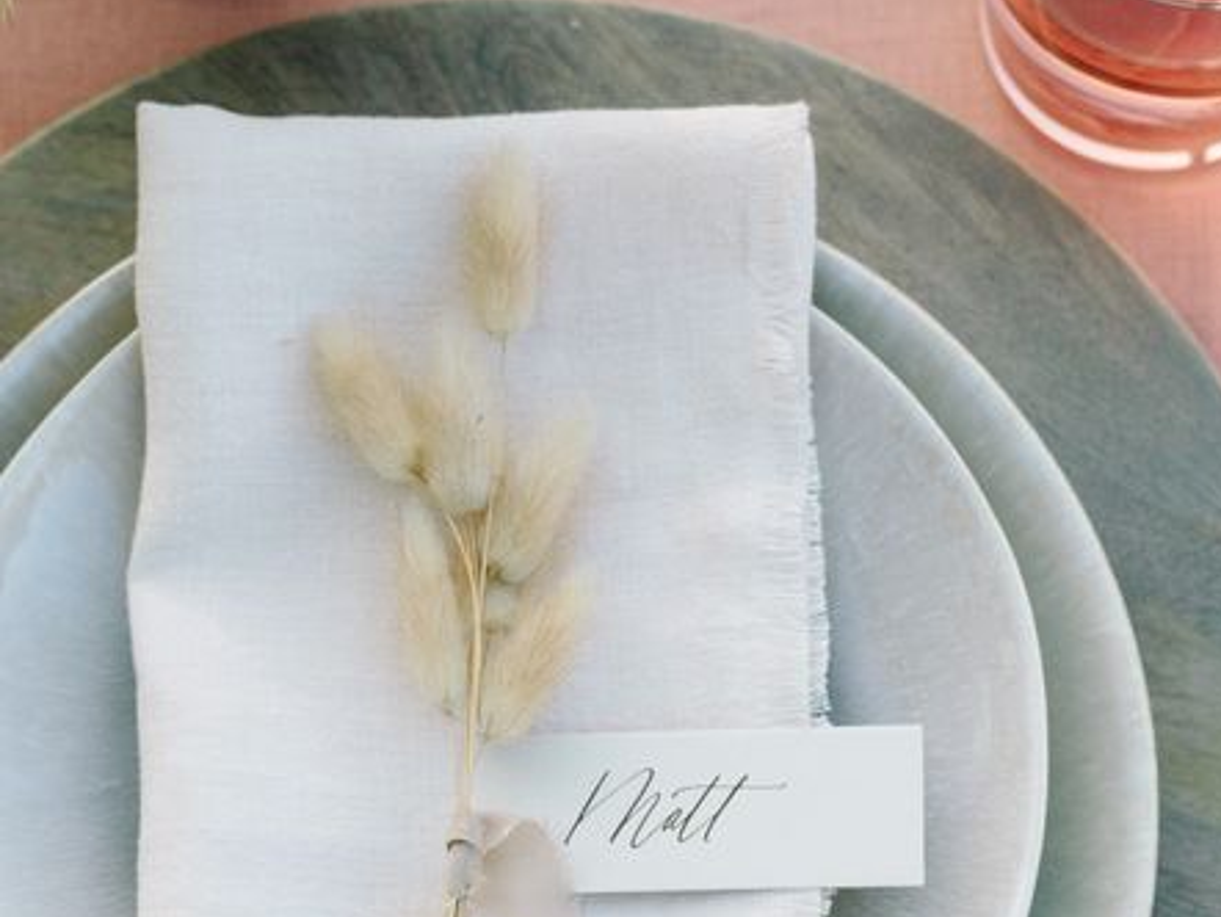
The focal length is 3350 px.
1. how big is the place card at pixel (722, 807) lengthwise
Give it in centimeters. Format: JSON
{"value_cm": 7.8}
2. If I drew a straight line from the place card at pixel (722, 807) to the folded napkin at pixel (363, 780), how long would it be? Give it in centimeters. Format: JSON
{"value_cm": 6.4}
